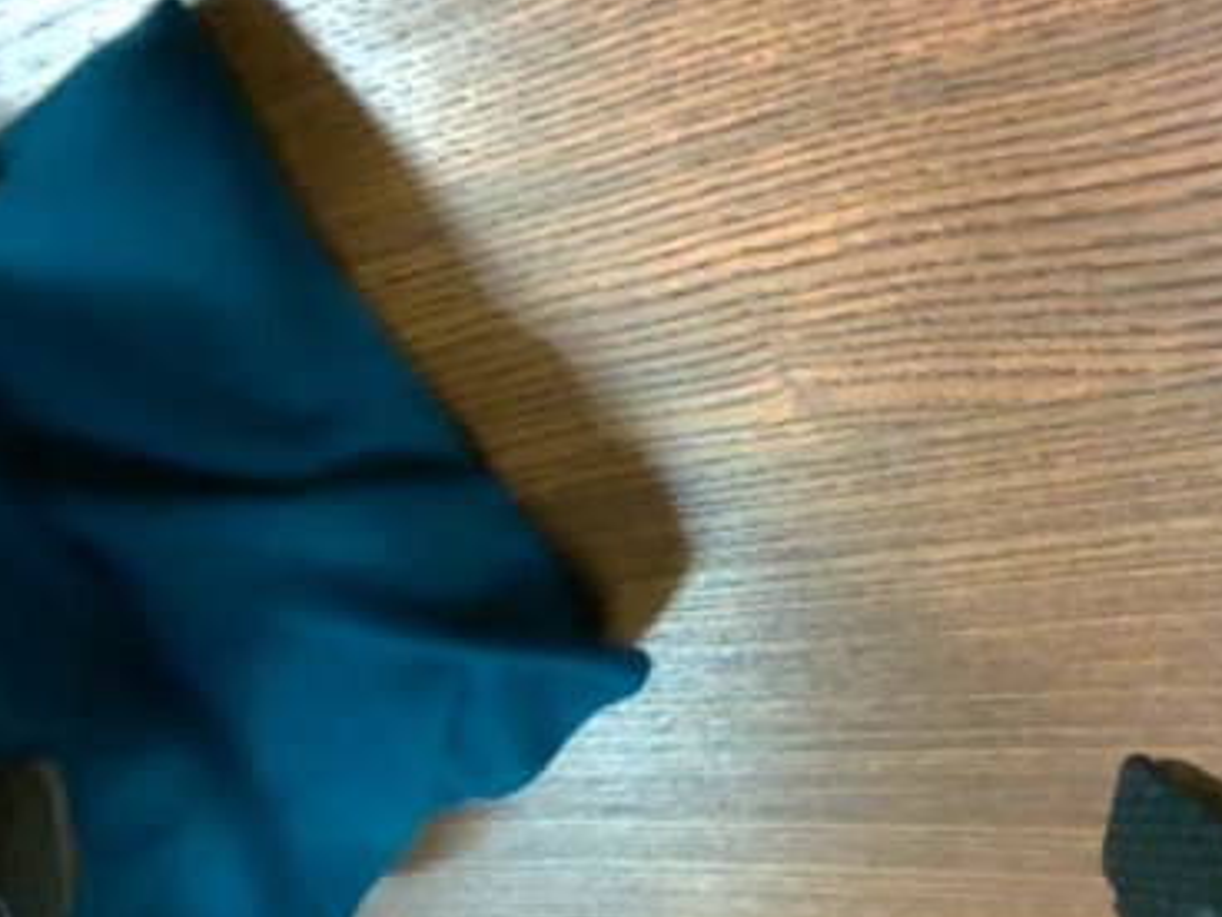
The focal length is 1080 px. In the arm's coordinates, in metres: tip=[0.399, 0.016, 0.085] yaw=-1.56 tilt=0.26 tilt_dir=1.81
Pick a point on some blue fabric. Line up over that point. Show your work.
Blue fabric: pixel (38, 493)
Spot straight below the gripper: (765, 360)
Error right in the image ≈ -0.122 m
Error up in the image ≈ -0.026 m
Image right, in the arm's axes = (cos(yaw), sin(yaw)) = (cos(-1.56), sin(-1.56)) = (0.011, -1.000)
Image up, in the arm's axes = (-sin(yaw), cos(yaw)) = (1.000, 0.011)
Move = error right × image right + error up × image up = -0.122 × (0.011, -1.000) + (-0.026) × (1.000, 0.011) = (-0.027, 0.122) m
New position = tip + move = (0.399, 0.016) + (-0.027, 0.122) = (0.372, 0.138) m
Length of the move = √((-0.027)² + 0.122²) = 0.125 m
Lined up already (within 0.02 m)? 0.125 ≥ 0.02, so no
